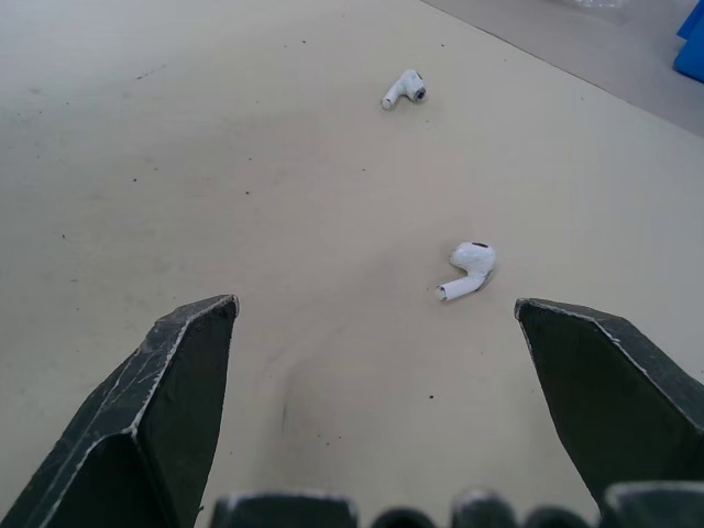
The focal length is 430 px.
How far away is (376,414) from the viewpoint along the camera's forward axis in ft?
0.40

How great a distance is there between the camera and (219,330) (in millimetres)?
90

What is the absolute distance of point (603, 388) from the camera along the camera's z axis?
0.07 meters

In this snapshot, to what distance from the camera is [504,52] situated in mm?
276

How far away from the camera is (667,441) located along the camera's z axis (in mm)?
61

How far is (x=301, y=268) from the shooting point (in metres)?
0.15

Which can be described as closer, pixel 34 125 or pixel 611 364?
pixel 611 364

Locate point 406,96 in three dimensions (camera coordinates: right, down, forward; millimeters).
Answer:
(28, -90, 226)

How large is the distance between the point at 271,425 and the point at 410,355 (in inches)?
1.83

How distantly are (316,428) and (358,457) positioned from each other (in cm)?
1.3

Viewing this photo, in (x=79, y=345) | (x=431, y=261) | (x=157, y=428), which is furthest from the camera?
(x=431, y=261)

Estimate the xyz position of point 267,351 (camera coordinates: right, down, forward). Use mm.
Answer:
(-26, 26, 129)

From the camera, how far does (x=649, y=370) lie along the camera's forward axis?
0.06m

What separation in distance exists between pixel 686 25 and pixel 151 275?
1.205 feet

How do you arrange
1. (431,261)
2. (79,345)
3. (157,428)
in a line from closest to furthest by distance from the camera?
(157,428) < (79,345) < (431,261)

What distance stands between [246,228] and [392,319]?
0.06 meters

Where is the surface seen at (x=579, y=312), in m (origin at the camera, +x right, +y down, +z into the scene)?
(0.042, 0.009, 0.080)

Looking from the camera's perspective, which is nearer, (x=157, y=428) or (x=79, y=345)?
(x=157, y=428)

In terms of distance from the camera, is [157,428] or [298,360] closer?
[157,428]

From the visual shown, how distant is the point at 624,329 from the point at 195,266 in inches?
4.87

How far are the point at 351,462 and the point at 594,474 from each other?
5.9cm

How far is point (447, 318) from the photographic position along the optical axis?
0.14m

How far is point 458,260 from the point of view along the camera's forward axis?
0.16 m
